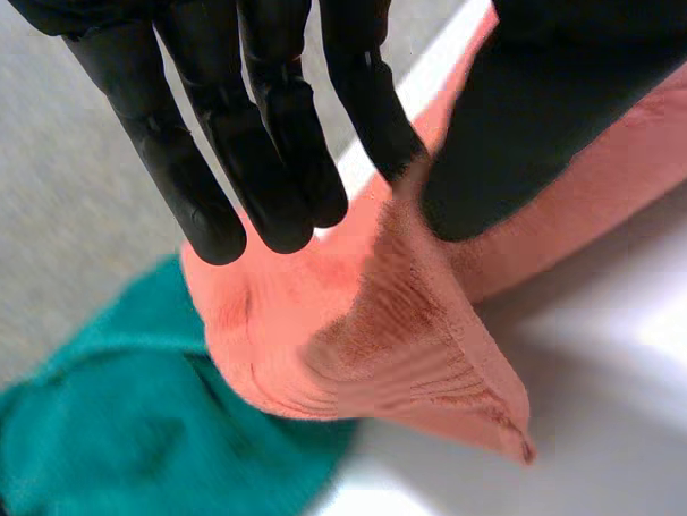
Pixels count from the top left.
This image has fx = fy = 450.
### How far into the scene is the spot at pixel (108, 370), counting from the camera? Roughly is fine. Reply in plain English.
Relative to the camera, the spot at pixel (108, 370) sits at a depth of 284 millimetres.

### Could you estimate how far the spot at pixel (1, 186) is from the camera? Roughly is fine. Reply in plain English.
Looking through the camera, the spot at pixel (1, 186) is about 551 millimetres away.

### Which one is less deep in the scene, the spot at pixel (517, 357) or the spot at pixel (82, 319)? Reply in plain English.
Of the spot at pixel (517, 357) and the spot at pixel (82, 319), the lower depth value goes to the spot at pixel (517, 357).

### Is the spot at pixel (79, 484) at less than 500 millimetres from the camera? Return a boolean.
true

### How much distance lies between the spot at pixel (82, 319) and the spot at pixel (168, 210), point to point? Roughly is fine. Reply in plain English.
The spot at pixel (82, 319) and the spot at pixel (168, 210) are 188 millimetres apart.

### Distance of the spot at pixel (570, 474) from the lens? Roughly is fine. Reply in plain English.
Measured from the camera, the spot at pixel (570, 474) is 151 millimetres away.

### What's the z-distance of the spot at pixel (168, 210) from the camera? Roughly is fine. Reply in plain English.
The depth of the spot at pixel (168, 210) is 629 millimetres.

